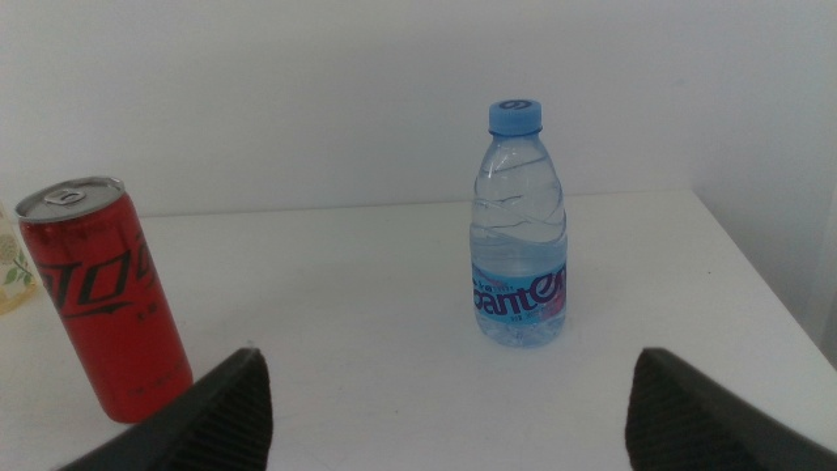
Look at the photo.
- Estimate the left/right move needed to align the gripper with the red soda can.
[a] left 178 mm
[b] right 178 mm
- a
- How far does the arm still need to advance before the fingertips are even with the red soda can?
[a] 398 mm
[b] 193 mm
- b
